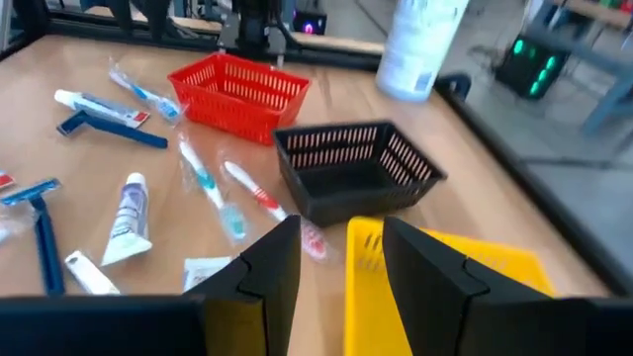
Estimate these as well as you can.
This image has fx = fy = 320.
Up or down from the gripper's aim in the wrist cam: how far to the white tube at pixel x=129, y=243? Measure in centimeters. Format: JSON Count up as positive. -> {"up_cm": -7.9}
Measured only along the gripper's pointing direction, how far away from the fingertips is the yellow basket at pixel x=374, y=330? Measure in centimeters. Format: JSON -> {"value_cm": 8.9}
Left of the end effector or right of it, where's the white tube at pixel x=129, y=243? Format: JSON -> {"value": "left"}
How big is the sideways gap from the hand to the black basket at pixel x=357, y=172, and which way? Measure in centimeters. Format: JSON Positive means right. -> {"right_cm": 4.0}
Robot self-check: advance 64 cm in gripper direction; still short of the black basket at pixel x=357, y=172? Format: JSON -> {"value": false}
